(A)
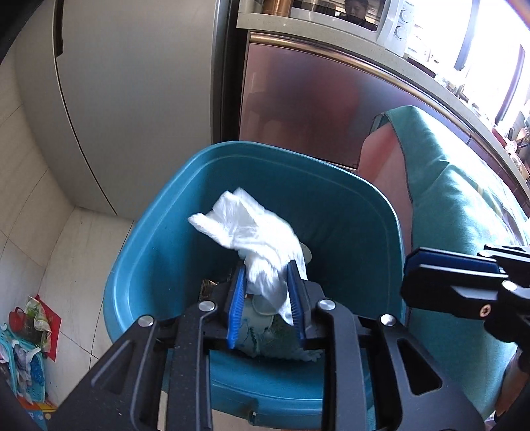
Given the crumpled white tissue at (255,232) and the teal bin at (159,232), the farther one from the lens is the teal bin.
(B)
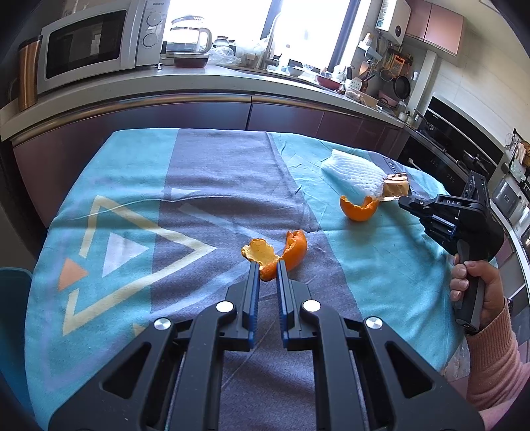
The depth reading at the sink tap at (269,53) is 34 inches.
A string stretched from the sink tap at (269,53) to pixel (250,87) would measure 25 inches.
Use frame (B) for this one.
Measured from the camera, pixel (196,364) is 2 inches away.
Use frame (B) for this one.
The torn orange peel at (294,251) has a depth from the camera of 6 inches.
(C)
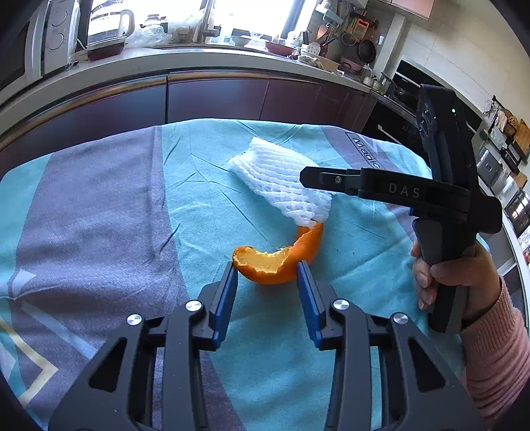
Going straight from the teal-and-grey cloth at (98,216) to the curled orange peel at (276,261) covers 6 inches.
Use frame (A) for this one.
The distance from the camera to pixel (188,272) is 8 inches.
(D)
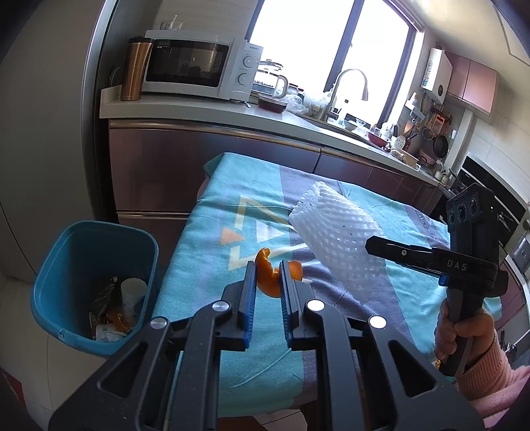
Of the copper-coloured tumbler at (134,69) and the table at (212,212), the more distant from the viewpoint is the copper-coloured tumbler.
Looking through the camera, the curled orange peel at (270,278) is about 5 inches away.
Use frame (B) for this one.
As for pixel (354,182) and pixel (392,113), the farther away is pixel (392,113).
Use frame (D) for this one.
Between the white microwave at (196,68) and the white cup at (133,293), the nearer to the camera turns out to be the white cup.
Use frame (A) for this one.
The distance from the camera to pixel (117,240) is 30 inches.
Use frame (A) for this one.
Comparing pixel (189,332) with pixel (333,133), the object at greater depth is pixel (333,133).
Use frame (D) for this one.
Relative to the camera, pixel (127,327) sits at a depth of 10 inches.
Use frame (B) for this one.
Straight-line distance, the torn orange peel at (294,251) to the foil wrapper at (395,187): 9 inches.
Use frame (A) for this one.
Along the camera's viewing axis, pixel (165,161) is 20 inches out.
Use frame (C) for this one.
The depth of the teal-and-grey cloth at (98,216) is 5 inches.
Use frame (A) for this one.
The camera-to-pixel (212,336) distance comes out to 3 inches.
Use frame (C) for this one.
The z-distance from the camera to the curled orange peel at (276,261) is 5 inches.
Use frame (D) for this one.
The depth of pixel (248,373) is 5 inches.
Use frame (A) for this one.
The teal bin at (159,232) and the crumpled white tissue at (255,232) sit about 3 inches from each other.
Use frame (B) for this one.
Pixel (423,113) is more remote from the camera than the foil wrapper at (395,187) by 42 inches.
